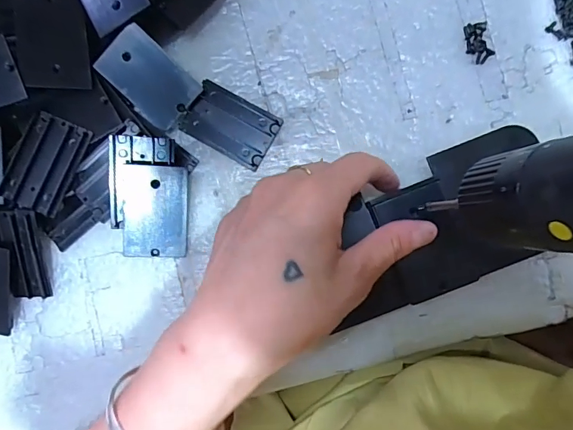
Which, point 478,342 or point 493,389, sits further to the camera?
point 478,342

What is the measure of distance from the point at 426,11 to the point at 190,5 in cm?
14.4

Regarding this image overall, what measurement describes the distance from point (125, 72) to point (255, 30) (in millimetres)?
83

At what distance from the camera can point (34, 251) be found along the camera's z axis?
0.258m

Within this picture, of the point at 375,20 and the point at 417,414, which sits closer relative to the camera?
the point at 417,414

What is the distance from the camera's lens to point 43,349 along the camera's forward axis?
266 millimetres

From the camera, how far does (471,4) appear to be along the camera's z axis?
0.846 feet

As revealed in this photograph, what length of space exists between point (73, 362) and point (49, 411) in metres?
0.033

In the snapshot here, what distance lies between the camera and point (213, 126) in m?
0.263

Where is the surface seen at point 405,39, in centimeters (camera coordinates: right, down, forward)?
(7.2, -10.7, 26.1)

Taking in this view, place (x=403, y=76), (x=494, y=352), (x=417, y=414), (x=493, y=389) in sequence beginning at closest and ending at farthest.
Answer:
(x=417, y=414)
(x=493, y=389)
(x=403, y=76)
(x=494, y=352)

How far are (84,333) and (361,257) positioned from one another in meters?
0.181

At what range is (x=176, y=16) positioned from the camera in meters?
0.262

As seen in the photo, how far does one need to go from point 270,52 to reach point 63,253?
0.179 meters

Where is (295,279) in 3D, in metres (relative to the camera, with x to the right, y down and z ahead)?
(0.004, 0.027, 0.174)

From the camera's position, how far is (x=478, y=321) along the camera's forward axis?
0.805 feet

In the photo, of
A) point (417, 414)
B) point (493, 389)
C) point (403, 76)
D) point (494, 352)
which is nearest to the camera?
point (417, 414)

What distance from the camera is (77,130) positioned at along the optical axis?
0.825ft

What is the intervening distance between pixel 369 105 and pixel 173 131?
0.398ft

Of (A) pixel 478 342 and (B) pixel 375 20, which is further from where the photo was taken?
(A) pixel 478 342

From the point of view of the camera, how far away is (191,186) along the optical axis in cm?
26.1

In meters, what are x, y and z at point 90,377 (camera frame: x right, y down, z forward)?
(-0.120, 0.099, 0.259)

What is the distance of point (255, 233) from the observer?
0.603 ft
